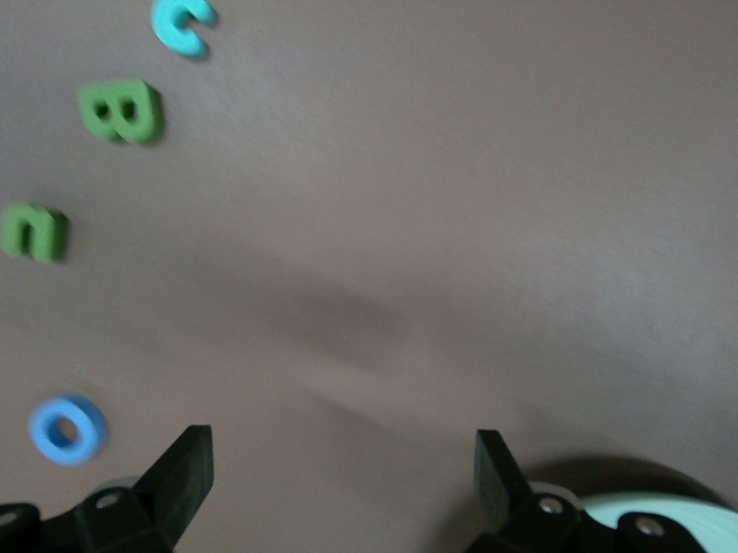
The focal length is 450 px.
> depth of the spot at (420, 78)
Around 7.7 in
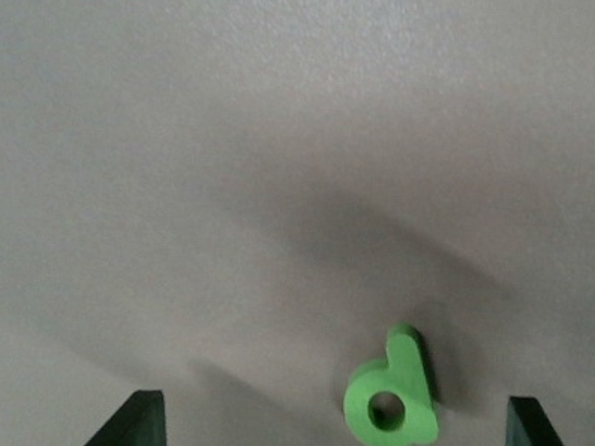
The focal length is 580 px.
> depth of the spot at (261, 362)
Around 6.7 in
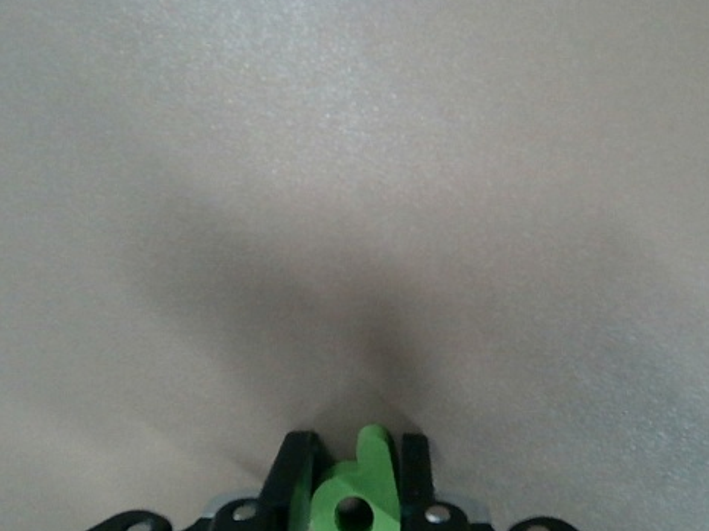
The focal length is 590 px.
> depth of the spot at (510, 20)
Around 5.6 in
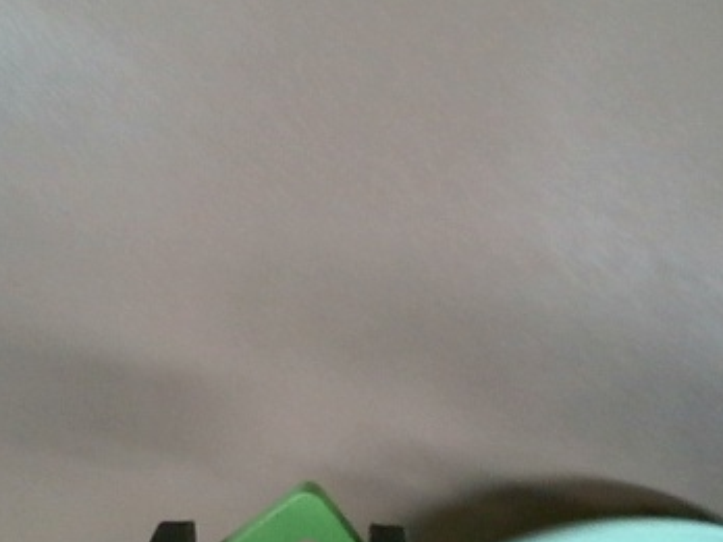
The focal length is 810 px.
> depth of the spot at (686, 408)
Around 9.6 in
